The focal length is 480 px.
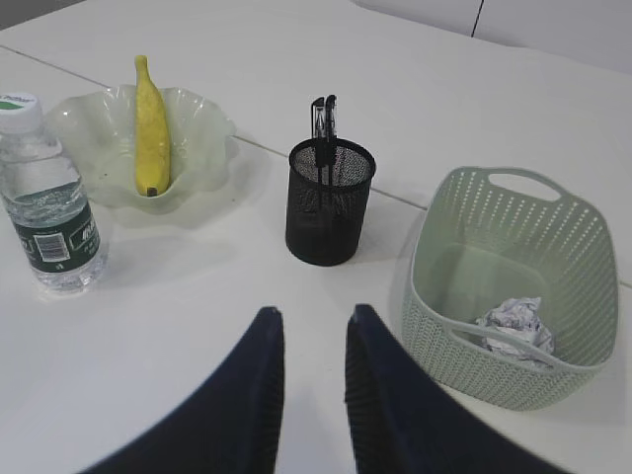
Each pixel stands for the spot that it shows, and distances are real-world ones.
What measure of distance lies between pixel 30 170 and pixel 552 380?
40.7 centimetres

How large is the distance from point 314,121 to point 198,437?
427mm

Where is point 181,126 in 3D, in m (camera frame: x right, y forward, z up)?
(-0.175, 0.626, 0.117)

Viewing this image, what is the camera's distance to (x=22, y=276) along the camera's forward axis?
45.5 centimetres

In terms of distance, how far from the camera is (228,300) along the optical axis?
454 mm

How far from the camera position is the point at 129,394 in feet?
1.24

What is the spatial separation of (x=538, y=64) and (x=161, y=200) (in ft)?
2.52

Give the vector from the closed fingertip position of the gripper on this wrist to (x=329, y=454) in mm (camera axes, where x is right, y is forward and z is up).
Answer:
(10, 236, -148)

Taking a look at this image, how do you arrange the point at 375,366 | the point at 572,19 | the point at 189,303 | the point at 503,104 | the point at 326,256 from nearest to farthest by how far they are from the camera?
the point at 375,366
the point at 189,303
the point at 326,256
the point at 503,104
the point at 572,19

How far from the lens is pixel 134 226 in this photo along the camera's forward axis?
0.52 metres

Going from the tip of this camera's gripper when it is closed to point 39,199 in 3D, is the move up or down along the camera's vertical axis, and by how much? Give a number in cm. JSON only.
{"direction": "up", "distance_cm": 3.9}

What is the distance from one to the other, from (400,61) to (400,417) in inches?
35.15

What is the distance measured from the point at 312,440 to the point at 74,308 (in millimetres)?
239

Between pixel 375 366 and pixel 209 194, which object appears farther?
pixel 209 194

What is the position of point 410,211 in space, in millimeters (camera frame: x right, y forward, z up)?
(110, 574, 7)

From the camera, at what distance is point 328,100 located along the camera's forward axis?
0.46 metres

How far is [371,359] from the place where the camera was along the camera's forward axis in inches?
3.51

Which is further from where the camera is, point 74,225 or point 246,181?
point 246,181

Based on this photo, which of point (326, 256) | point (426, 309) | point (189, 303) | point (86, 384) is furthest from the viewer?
point (326, 256)

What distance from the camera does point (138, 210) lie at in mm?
537

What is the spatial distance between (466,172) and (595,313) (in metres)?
0.17

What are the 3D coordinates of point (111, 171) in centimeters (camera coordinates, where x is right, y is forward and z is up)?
(-24.7, 58.2, 5.6)

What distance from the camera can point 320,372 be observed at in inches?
15.96

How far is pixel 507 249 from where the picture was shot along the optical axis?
51.9 centimetres

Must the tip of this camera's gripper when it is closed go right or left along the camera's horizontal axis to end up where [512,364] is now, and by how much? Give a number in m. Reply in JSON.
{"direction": "right", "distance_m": 0.136}

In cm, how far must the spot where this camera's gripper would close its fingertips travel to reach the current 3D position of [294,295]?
34.7

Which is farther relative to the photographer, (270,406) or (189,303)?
(189,303)
